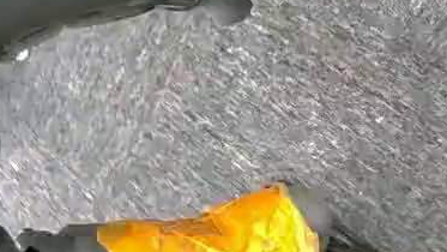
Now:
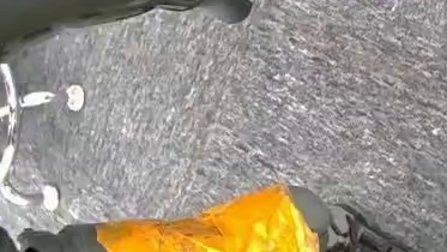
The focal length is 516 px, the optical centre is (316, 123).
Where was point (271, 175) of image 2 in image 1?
[217, 146]
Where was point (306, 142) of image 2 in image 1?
[254, 117]
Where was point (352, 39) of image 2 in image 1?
[307, 20]
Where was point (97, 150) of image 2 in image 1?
[41, 103]
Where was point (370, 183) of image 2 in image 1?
[313, 162]
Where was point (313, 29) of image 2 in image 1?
[269, 6]
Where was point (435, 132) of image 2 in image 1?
[378, 121]
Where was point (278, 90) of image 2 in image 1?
[230, 63]
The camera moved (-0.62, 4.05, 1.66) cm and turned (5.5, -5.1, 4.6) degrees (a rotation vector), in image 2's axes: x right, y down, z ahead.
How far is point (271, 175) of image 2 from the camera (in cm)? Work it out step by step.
Match in image 1: (217, 146)
Lens distortion: small
Corrected for the turn = (217, 146) rotated by (-5.5, 5.1, -4.6) degrees = (267, 201)
Disparity in y = 201 - 175 = 26 px
Pixels from centre = 201 - 123 = 78 px
Depth = (focal length · move down - pixels from centre · move ahead) / disparity = (516 · 4.05 - 78 · 1.66) / 26 = (2089.8 - 129.48) / 26 = 1960.32 / 26 = 75.4 cm
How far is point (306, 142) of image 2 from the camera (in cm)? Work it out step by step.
Match in image 1: (254, 117)
Lens distortion: small
Corrected for the turn = (254, 117) rotated by (-5.5, 5.1, -4.6) degrees = (302, 170)
Disparity in y = 170 - 142 = 28 px
Pixels from centre = 170 - 123 = 47 px
Depth = (focal length · move down - pixels from centre · move ahead) / disparity = (516 · 4.05 - 47 · 1.66) / 28 = (2089.8 - 78.02) / 28 = 2011.78 / 28 = 71.8 cm
